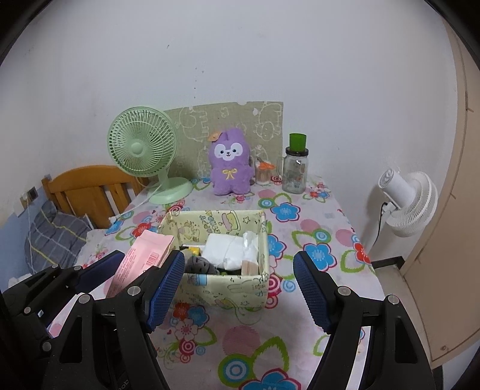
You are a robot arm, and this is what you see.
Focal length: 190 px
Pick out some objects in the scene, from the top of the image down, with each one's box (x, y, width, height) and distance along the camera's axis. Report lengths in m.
1. green desk fan: [107, 107, 86, 98]; 0.417 m
2. purple plush toy: [209, 128, 45, 67]; 0.560 m
3. glass jar: [281, 147, 27, 47]; 0.523 m
4. white tissue pack: [202, 231, 56, 40]; 0.308 m
5. dark gray plush toy: [181, 249, 39, 26]; 0.263 m

